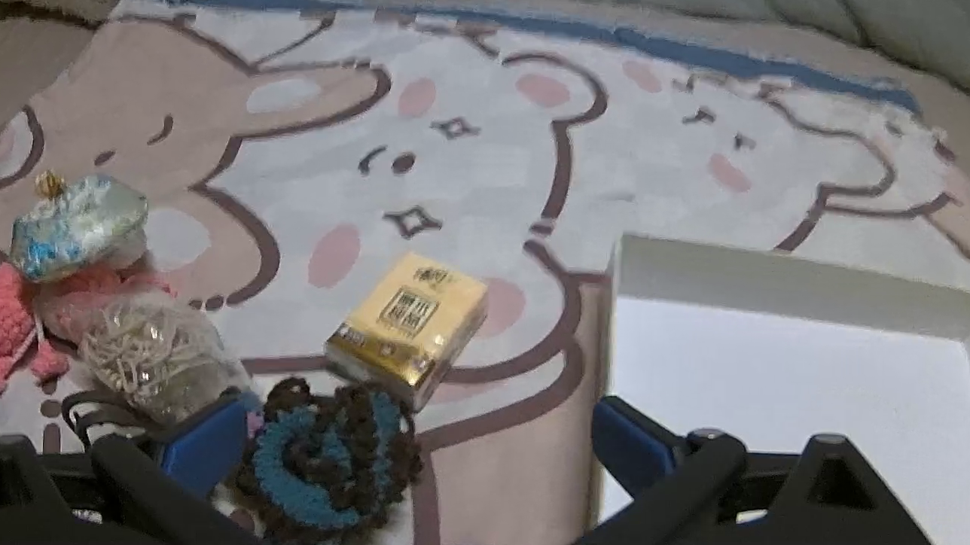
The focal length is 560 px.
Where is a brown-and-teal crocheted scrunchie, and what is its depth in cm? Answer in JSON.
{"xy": [330, 464], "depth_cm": 20.7}
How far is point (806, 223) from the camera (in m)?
0.35
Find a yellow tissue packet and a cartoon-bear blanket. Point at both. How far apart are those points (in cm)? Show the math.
Yellow tissue packet: at (409, 325), depth ≈ 27.3 cm
Cartoon-bear blanket: at (450, 163), depth ≈ 38.7 cm
Gap in the image plane ≈ 10.3 cm
Depth gap = 38.7 − 27.3 = 11.4 cm
Total distance = √(gap in the image plane² + depth gap²) = √(10.3² + 11.4²) = 15.4 cm
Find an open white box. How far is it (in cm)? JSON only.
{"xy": [789, 382], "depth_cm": 26.7}
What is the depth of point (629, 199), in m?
0.37
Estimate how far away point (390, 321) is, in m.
0.28
